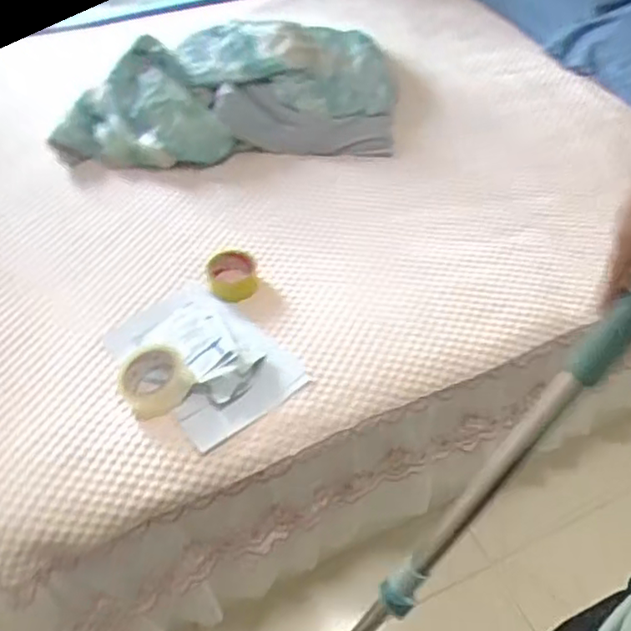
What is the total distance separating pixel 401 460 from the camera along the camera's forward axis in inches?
43.14

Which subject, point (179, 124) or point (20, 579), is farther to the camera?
point (179, 124)

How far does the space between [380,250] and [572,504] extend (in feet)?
2.361

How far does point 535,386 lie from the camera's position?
3.685 feet

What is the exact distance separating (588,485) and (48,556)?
1.113 metres

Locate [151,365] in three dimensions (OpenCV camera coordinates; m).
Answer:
(-0.261, 0.079, 0.988)

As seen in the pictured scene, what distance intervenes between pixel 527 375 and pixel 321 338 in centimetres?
37.6

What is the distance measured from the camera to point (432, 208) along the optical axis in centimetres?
128.3

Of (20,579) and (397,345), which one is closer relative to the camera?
(20,579)

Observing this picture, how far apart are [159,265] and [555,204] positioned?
80.3 centimetres

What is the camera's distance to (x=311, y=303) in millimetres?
1114

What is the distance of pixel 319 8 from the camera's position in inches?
59.26

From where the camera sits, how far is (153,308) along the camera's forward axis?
1.054m

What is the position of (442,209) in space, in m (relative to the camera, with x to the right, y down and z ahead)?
(0.262, -0.219, 1.277)

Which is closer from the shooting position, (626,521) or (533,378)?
(533,378)

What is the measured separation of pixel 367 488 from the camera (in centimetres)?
108.9

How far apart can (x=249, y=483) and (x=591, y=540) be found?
0.847 meters

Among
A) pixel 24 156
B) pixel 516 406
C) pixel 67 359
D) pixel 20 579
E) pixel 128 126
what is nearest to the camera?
pixel 20 579

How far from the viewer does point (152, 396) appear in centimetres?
95.7

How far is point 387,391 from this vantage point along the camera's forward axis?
101.1 cm

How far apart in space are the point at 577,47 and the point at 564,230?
1.708ft

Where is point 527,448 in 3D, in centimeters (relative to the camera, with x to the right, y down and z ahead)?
(20.1, 12.6, 58.9)

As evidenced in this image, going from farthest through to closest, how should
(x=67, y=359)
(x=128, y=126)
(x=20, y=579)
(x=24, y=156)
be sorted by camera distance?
1. (x=24, y=156)
2. (x=128, y=126)
3. (x=67, y=359)
4. (x=20, y=579)
